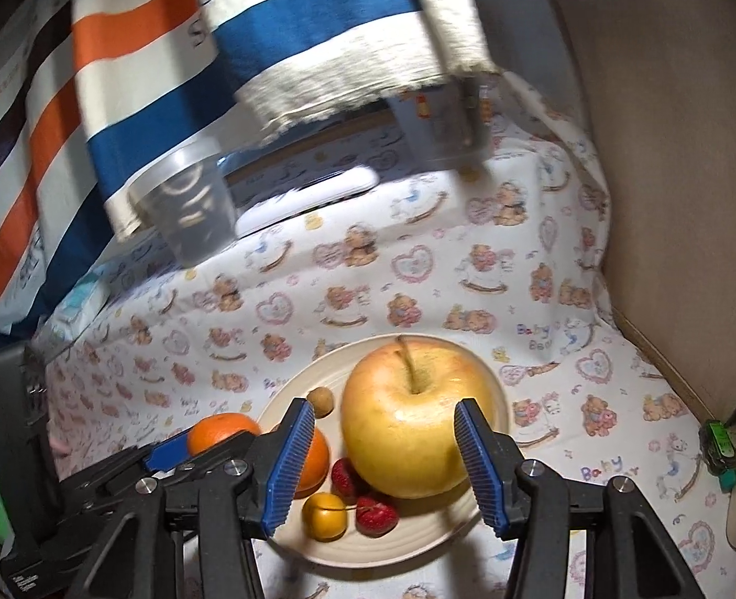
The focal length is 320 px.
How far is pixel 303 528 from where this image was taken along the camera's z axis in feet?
0.547

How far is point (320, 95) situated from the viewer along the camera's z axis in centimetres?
19.0

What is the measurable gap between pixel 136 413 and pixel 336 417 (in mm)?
342

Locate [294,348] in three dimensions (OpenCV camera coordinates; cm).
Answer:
(-7.3, 4.8, 31.3)

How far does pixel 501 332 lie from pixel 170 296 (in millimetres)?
324

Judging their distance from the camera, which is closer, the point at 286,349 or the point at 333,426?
the point at 333,426

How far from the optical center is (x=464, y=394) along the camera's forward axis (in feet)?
0.482

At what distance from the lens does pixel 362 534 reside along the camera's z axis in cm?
15.7

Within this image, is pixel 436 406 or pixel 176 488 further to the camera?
pixel 436 406

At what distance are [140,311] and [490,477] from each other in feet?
1.187

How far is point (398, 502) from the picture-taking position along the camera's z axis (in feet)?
0.559

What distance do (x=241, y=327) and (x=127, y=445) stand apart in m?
0.263

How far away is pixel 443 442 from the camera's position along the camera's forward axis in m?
0.135

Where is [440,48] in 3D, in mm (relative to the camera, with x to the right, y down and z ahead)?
(43, -160, 154)

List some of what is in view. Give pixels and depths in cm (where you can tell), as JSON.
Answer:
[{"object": "plate", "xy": [384, 549], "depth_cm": 14.0}, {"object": "held mandarin", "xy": [221, 430], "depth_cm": 16.7}, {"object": "yellow fruit", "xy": [325, 513], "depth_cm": 15.5}, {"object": "striped towel", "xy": [228, 56]}, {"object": "apple", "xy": [419, 421], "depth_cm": 14.0}]

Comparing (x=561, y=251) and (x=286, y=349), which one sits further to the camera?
(x=286, y=349)

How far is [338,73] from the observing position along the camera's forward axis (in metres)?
0.177

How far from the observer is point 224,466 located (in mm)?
71
